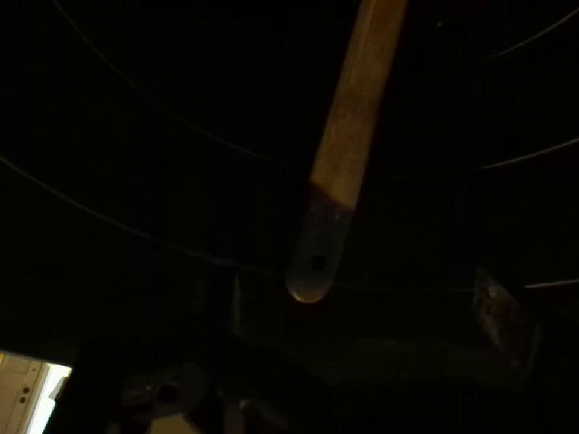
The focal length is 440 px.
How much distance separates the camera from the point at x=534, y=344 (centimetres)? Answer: 13 cm.
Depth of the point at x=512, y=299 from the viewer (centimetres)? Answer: 14 cm.
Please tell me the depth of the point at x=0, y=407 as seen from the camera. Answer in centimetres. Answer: 296 cm.
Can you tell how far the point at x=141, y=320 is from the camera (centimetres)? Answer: 15 cm.
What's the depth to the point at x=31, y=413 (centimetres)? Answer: 308 cm.
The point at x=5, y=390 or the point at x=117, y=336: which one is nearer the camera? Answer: The point at x=117, y=336.
